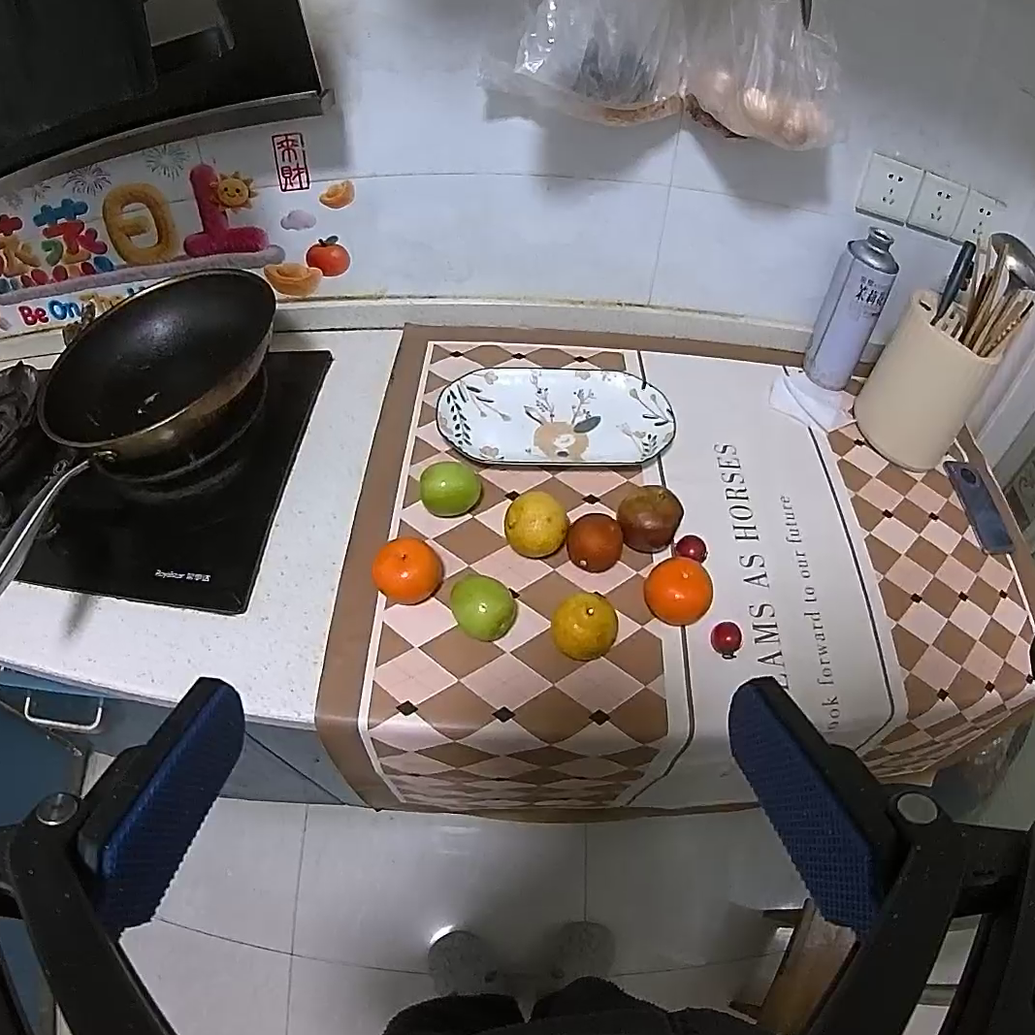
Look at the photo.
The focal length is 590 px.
### Determine the length of the fruit plate. Answer in a sentence.
I'd put the fruit plate at 27.9 centimeters.

### The fruit plate or the green fruit @ (450,490), farther from camera? Answer in a sentence.
The fruit plate is further away.

### what depth is the black frying pan at
Answer in a sentence.
Its depth is about 67.5 centimeters.

